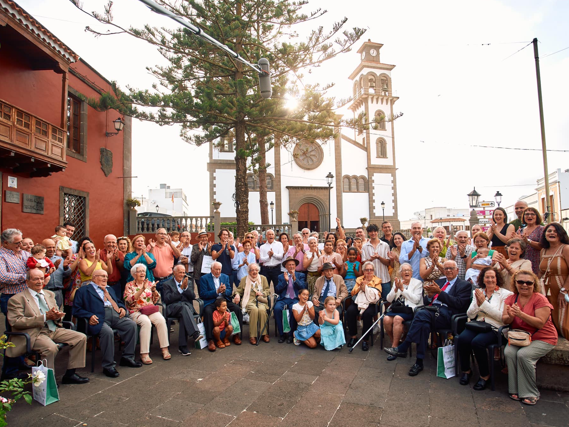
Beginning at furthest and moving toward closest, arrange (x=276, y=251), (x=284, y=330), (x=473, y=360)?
1. (x=276, y=251)
2. (x=284, y=330)
3. (x=473, y=360)

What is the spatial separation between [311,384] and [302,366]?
57 centimetres

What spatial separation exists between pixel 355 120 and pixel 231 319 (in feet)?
29.1

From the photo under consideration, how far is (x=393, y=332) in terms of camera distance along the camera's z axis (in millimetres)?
5006

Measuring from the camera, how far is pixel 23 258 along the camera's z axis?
437cm

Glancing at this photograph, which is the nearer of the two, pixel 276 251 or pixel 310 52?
pixel 276 251

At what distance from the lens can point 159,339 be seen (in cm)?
491

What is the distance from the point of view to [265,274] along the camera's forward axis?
7.01 metres

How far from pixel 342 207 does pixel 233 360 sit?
77.5ft

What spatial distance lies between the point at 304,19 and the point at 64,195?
937 cm

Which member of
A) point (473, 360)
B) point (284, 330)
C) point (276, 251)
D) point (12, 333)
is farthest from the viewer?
point (276, 251)

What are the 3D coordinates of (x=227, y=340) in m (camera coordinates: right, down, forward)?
(-0.88, 1.95, 5.57)

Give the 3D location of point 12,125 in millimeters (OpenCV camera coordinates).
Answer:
(-5457, -1761, 7110)

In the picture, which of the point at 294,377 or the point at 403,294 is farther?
the point at 403,294

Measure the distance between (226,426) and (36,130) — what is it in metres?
7.82

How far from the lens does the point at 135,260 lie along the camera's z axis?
549 cm

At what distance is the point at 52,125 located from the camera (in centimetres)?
837

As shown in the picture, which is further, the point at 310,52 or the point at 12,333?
the point at 310,52

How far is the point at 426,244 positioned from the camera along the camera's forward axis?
5.68m

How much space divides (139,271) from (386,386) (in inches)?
133

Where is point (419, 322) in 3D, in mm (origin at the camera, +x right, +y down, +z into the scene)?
(1674, 1361, 4602)

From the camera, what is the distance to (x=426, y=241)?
5873mm

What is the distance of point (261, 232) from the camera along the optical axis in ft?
58.1
